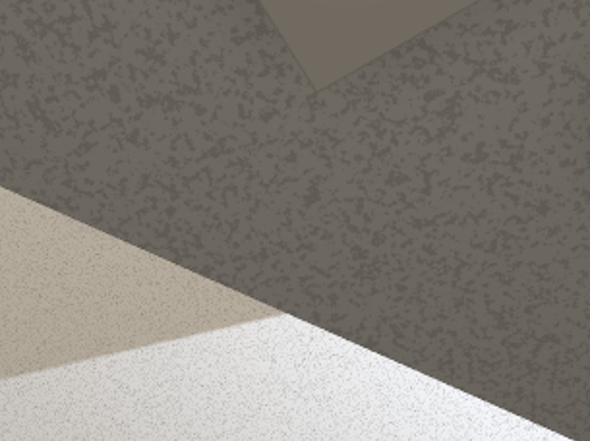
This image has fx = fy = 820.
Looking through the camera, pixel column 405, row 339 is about 358 mm away.
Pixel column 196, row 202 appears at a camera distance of 331 mm.
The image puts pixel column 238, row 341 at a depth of 1250 mm.
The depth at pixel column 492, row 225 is 329 mm.
